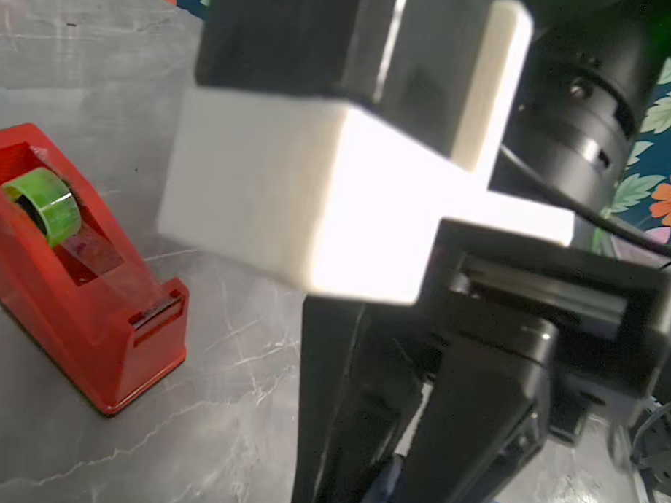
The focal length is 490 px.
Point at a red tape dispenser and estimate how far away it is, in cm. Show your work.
Pixel: (28, 222)
Edge pixels: (4, 304), (108, 210)
Apparent size = √((108 - 4)² + (304 - 210)²) = 140 px
True size ≈ 7.5 cm
Distance from the camera = focal length × true size / apparent size = 490 × 7.5 / 140 = 26.2 cm
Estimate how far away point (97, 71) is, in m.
0.462
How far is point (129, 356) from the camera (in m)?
0.246
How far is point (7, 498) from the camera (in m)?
0.234
